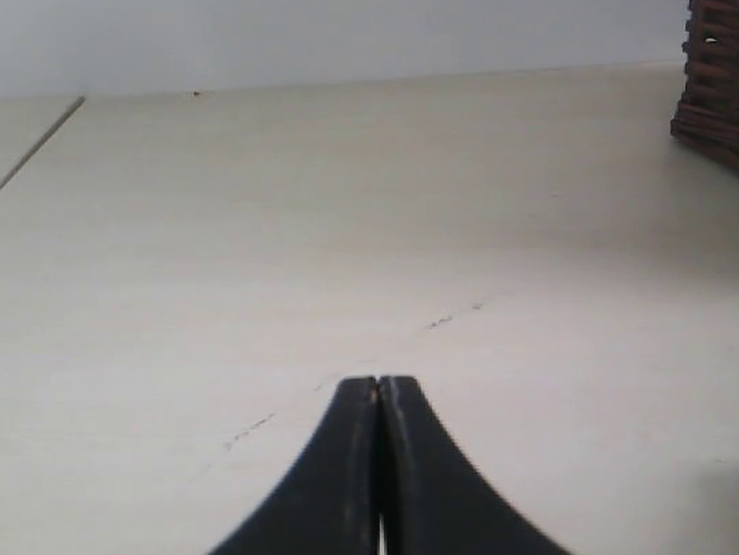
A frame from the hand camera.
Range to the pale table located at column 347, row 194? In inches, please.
19.1 inches
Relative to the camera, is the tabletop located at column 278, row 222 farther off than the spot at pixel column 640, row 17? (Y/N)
N
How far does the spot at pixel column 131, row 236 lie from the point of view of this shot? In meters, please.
0.463 meters
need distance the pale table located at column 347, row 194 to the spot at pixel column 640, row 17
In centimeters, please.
33.0 centimeters
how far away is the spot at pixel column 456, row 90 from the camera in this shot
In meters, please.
0.615 meters
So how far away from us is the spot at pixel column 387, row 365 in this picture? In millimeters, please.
351 millimeters
